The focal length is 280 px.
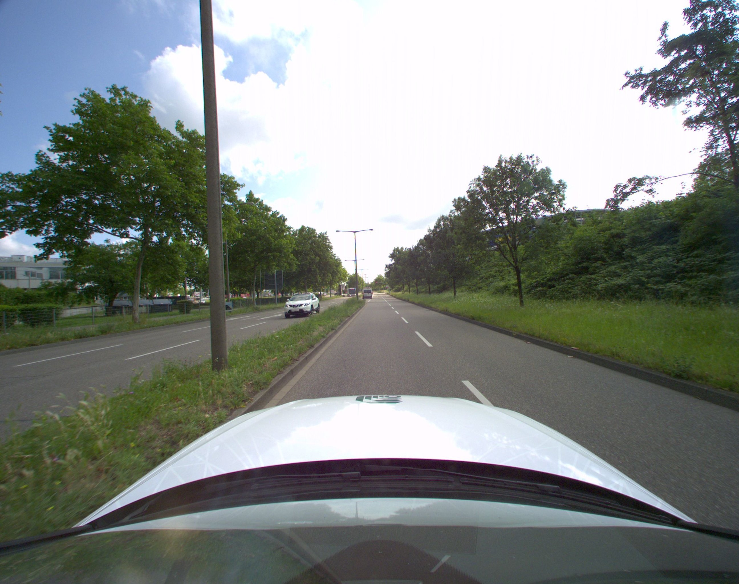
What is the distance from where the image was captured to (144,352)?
27.2ft

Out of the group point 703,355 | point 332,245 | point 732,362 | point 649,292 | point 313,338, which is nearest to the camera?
point 732,362

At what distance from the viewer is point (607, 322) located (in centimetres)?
884

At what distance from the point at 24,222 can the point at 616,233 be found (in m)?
33.0

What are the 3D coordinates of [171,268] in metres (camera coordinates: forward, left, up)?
(20.23, 14.86, 1.61)

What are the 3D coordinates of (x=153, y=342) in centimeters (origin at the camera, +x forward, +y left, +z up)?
(1026, 820, -192)

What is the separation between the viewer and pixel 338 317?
14549mm

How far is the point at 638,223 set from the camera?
16315mm

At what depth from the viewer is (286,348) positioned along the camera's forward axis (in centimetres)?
582

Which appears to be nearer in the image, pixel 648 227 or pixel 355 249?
pixel 648 227

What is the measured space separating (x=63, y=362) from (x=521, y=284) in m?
25.2

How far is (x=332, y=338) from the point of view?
9059 mm

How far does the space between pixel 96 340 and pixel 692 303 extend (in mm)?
23448

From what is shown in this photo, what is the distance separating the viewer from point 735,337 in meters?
5.94

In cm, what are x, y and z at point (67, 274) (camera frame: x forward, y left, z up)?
(6209, 6908, 361)

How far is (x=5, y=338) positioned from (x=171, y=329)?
217 inches

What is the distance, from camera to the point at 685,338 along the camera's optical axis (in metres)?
6.33

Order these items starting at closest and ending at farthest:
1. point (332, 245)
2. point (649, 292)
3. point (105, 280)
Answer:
point (649, 292) < point (105, 280) < point (332, 245)

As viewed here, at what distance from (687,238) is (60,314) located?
3882 centimetres

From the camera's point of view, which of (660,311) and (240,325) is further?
(240,325)

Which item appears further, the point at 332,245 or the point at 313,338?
the point at 332,245

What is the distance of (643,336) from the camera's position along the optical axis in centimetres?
658

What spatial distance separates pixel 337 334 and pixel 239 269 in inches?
1022
